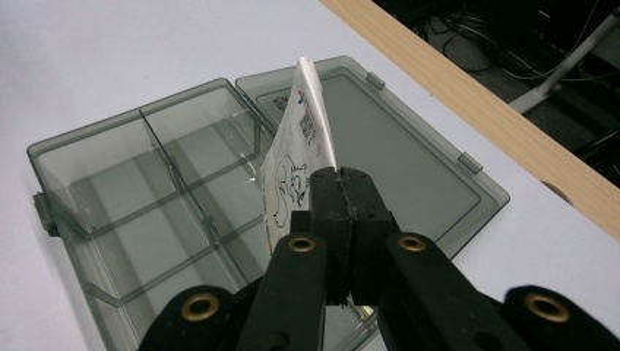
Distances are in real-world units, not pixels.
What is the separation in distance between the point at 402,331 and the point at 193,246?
0.17 m

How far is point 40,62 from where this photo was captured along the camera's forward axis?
0.27 meters

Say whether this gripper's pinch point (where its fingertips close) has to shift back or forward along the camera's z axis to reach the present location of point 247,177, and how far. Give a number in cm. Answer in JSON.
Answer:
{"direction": "forward", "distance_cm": 12.6}

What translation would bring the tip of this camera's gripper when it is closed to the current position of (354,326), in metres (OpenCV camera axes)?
(0.019, 0.086, 0.080)

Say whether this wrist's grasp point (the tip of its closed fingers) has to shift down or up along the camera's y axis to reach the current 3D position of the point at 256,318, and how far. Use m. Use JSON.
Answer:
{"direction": "down", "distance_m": 0.017}

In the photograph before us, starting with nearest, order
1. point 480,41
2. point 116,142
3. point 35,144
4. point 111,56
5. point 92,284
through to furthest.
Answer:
point 92,284, point 35,144, point 116,142, point 111,56, point 480,41

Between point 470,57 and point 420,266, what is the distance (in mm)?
1727

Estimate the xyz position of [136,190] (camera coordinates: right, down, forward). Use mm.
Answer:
(-120, 11, 220)

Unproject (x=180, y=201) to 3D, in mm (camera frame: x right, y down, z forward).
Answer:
(-89, 18, 220)

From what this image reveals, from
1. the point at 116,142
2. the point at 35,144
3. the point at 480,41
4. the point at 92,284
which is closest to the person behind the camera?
the point at 92,284

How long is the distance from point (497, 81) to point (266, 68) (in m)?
1.48

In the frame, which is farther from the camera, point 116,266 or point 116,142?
point 116,142

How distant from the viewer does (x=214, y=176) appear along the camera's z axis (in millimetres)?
236

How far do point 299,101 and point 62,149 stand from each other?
163 mm

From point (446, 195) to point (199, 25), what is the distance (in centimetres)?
29.2

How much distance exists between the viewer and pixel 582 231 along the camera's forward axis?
0.832ft

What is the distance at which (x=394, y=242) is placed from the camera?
2.81 inches

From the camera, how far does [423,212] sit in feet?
0.78

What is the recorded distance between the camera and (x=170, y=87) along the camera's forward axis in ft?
0.91

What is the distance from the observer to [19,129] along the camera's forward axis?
0.23 meters

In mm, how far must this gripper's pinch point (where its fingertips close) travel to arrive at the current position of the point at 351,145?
159

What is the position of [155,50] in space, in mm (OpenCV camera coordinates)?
(-146, -118, 301)

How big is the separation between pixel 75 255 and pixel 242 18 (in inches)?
11.28

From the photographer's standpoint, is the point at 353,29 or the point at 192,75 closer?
the point at 192,75

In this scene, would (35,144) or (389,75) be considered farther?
(389,75)

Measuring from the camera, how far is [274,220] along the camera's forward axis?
163mm

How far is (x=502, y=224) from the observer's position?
0.810 ft
